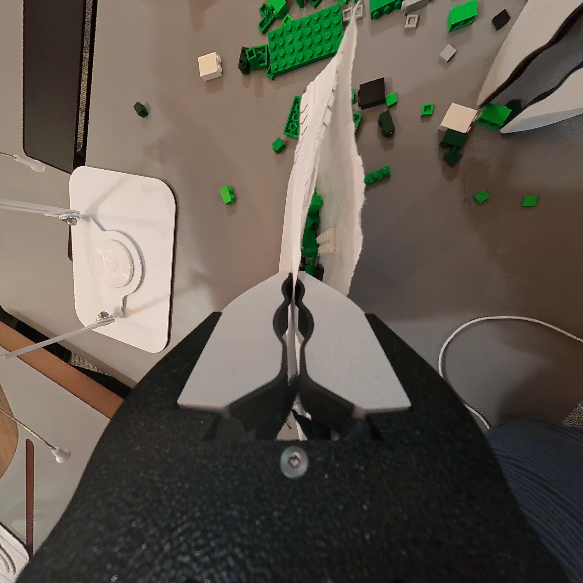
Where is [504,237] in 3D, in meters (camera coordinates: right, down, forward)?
(0.175, -0.045, 0.201)

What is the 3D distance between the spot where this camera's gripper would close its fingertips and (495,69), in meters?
0.184

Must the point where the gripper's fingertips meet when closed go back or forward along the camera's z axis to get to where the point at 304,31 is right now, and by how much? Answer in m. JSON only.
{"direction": "forward", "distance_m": 0.064}

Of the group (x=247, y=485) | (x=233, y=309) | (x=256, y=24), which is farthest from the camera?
(x=256, y=24)

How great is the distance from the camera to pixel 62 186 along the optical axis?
1.088 feet

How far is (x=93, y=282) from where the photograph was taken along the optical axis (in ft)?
1.130

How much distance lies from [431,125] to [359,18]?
0.105 m

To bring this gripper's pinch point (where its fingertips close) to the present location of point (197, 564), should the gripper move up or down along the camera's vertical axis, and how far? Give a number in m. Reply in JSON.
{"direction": "down", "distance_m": 0.051}

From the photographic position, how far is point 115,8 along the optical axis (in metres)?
0.258

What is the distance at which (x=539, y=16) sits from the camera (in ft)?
0.421

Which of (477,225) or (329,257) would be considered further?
(477,225)

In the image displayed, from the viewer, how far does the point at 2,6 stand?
0.982ft

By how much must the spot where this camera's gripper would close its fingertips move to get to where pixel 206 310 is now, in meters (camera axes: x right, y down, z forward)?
(-0.106, 0.032, 0.160)

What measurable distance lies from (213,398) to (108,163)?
365 mm

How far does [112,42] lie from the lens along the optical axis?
26.7cm

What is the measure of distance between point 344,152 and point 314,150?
0.015 meters

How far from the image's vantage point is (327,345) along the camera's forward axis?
0.082 meters

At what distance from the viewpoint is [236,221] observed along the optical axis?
0.882ft

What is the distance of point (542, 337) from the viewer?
0.679 feet

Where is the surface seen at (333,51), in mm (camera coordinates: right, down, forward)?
(35, -201, 205)

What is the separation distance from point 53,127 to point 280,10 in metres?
0.316

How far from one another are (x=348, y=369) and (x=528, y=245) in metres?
0.222

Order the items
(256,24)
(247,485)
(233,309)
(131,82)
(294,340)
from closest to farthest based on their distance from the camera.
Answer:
1. (247,485)
2. (233,309)
3. (294,340)
4. (256,24)
5. (131,82)

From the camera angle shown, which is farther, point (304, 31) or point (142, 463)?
point (304, 31)

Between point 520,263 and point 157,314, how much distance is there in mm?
391

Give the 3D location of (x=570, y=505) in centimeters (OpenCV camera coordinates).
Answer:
(17.1, 13.1, 14.9)
